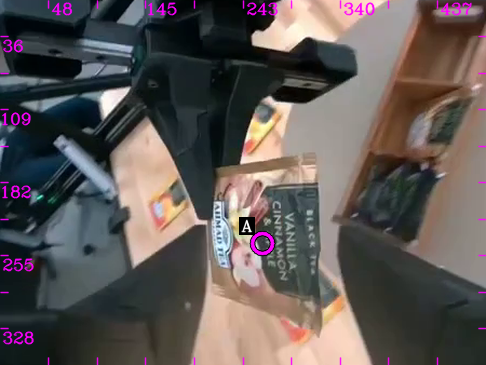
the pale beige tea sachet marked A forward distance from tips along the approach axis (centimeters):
3
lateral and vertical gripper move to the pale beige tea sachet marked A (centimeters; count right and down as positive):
[0, 2]
